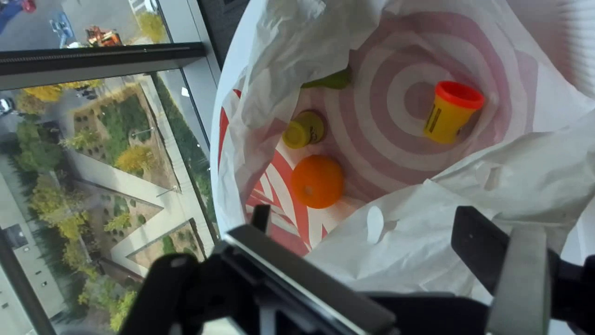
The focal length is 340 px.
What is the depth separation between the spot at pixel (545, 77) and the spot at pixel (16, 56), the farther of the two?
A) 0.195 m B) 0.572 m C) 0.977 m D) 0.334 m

B

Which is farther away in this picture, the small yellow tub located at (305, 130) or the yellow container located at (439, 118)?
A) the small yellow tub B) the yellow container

A

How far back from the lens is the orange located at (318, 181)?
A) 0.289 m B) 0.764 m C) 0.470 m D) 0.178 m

C

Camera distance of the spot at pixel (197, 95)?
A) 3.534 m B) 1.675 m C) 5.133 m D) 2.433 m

B

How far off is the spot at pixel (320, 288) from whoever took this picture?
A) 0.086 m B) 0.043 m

A

